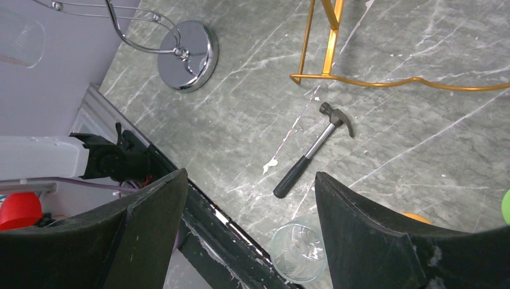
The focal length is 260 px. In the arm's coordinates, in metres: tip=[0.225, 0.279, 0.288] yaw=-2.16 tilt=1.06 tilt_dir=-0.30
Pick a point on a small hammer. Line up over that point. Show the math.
Small hammer: pixel (338, 118)
Going straight down, the gripper lands at: (340, 176)
Error right in the image: about 0.004 m
Error up in the image: about 0.083 m
Image right, in the arm's axes = (cos(yaw), sin(yaw)) = (cos(-2.16), sin(-2.16)) = (-0.556, -0.831)
Image up, in the arm's axes = (-sin(yaw), cos(yaw)) = (0.831, -0.556)
Move = error right * image right + error up * image up = 0.004 * (-0.556, -0.831) + 0.083 * (0.831, -0.556) = (0.067, -0.049) m
Goal = tip + move = (0.225, 0.279) + (0.067, -0.049) = (0.292, 0.230) m
Distance to move = sqrt(0.067^2 + (-0.049)^2) = 0.083 m
Already lined up (within 0.02 m)? 0.083 >= 0.02, so no
